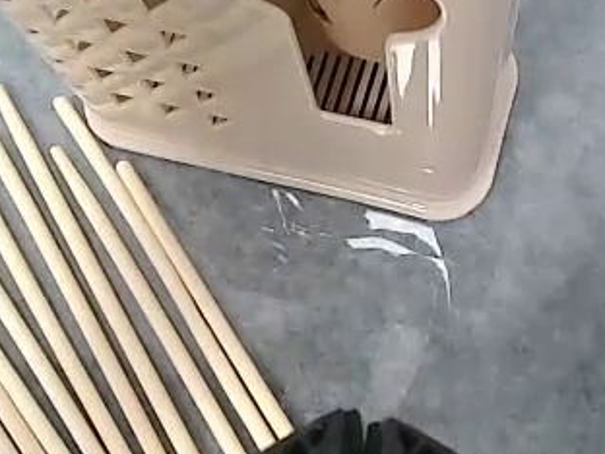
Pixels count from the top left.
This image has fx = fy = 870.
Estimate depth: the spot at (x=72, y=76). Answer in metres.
0.282 metres.
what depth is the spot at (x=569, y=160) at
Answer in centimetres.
29.6 centimetres.
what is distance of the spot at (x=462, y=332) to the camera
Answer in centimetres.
28.0 centimetres.
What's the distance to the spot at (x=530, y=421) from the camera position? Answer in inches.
10.5 inches.
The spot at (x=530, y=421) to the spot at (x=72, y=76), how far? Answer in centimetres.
17.6 centimetres.
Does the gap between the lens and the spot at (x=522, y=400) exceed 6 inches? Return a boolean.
True
